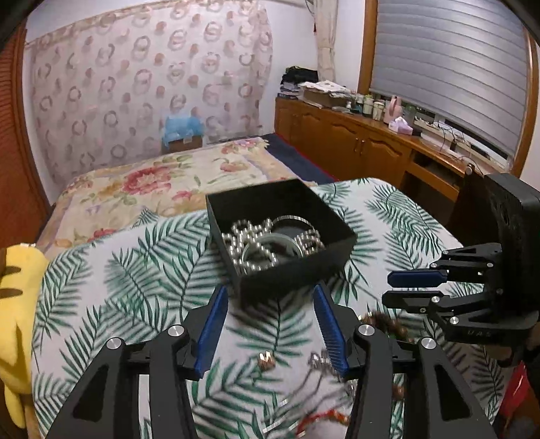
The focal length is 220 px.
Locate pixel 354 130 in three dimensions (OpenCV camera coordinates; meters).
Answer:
(0.601, -0.644, 1.391)

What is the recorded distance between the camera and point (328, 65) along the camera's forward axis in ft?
5.521

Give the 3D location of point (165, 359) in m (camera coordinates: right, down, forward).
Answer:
(-0.035, 0.045, 0.055)

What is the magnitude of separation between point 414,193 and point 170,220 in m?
1.593

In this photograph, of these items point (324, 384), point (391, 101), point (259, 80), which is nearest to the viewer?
point (324, 384)

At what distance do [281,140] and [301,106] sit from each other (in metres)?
0.643

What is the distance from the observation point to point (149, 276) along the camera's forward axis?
0.219 metres

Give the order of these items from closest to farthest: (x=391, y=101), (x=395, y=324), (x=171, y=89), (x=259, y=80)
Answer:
(x=395, y=324) → (x=391, y=101) → (x=171, y=89) → (x=259, y=80)

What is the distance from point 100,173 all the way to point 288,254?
1.311 meters

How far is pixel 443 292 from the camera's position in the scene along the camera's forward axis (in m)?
0.216

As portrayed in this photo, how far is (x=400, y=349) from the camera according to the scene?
0.205 ft

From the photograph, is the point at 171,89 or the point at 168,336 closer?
the point at 168,336

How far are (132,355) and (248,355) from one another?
0.422 feet

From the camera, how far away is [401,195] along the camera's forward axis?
40.8cm

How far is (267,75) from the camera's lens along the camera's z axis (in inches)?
73.12

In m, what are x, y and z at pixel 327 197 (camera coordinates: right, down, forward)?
(0.099, -0.039, 0.366)

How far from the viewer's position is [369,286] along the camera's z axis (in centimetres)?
22.7

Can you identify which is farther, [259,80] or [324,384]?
[259,80]

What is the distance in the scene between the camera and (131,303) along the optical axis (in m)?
0.188

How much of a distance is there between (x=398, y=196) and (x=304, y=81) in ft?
6.233

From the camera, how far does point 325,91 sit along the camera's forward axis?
1.448m

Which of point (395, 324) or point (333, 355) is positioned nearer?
point (333, 355)

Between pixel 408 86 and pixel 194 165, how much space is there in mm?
1721
